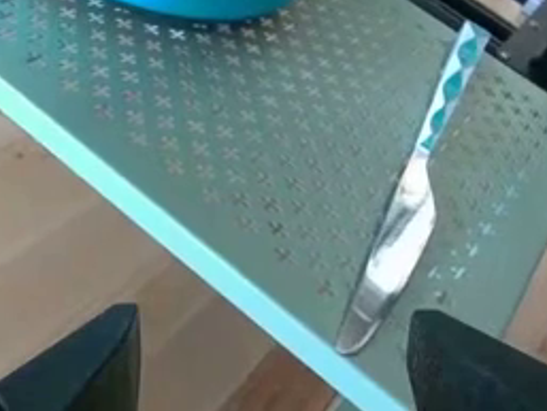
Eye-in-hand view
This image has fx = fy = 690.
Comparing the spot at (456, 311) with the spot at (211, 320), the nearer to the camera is the spot at (456, 311).
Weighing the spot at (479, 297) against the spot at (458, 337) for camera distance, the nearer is the spot at (458, 337).
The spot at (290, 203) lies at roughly 0.239 meters from the camera.
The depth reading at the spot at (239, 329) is 0.385 meters.
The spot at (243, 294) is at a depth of 0.210 meters.
